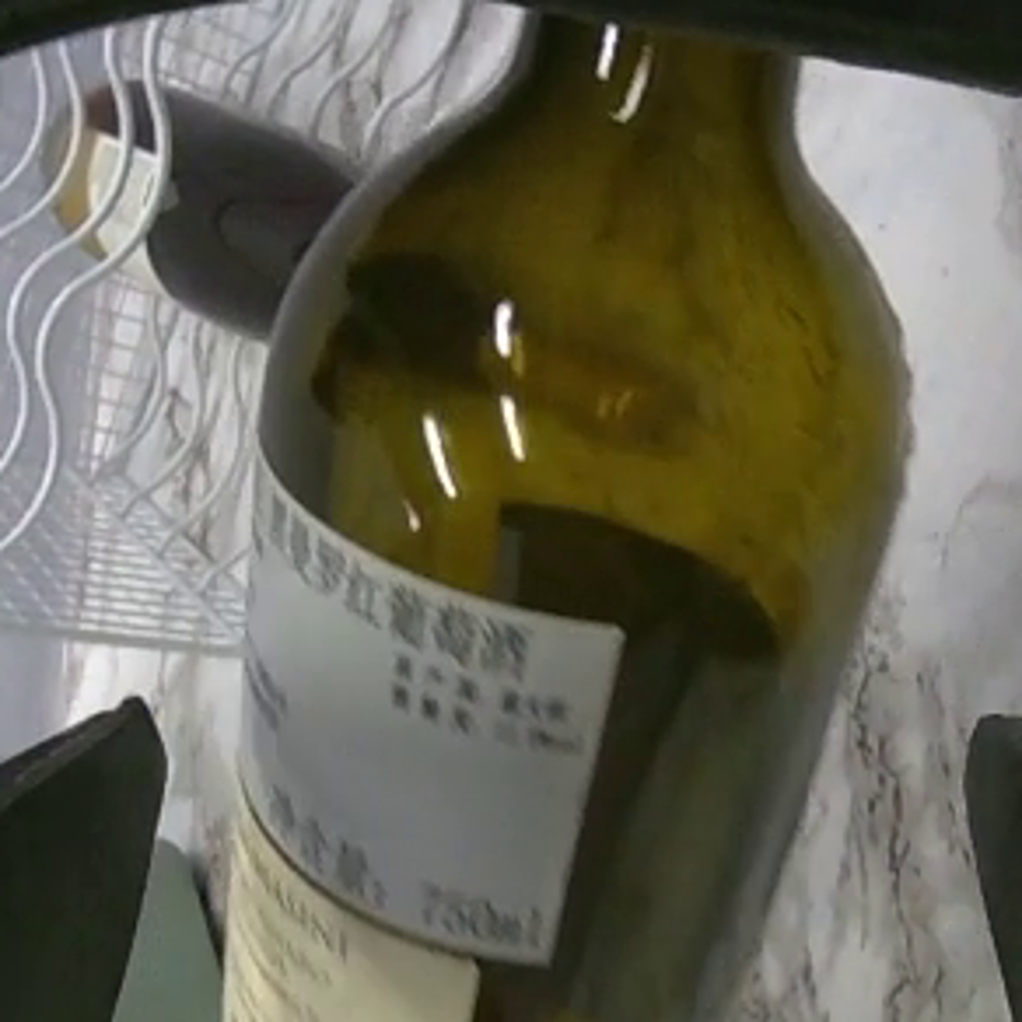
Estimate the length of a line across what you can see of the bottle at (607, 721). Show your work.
True size: about 6.7 cm
Opposite edges: (245, 699), (821, 734)
Size in the image = sqrt((821 - 245)^2 + (734 - 699)^2) = 577 px
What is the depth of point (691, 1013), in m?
0.174
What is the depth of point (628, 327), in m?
0.130
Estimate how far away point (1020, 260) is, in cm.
31.5
